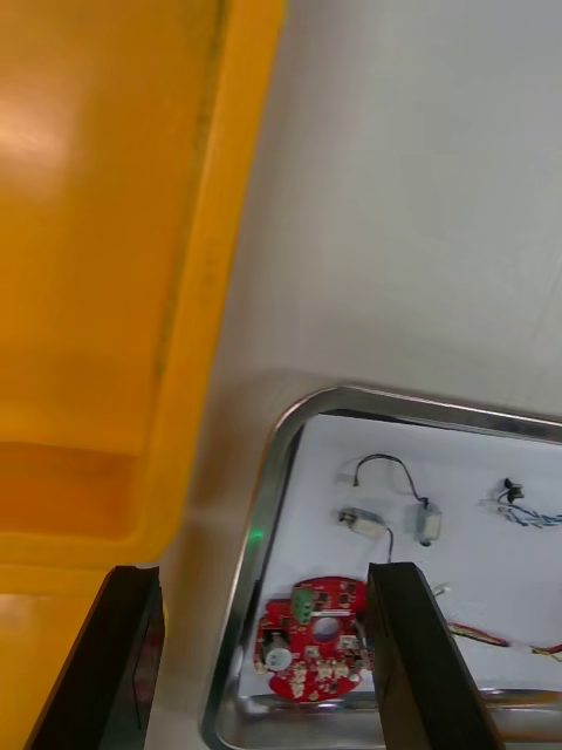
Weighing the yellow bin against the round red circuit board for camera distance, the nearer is the yellow bin.
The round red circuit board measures 6.8 cm across.
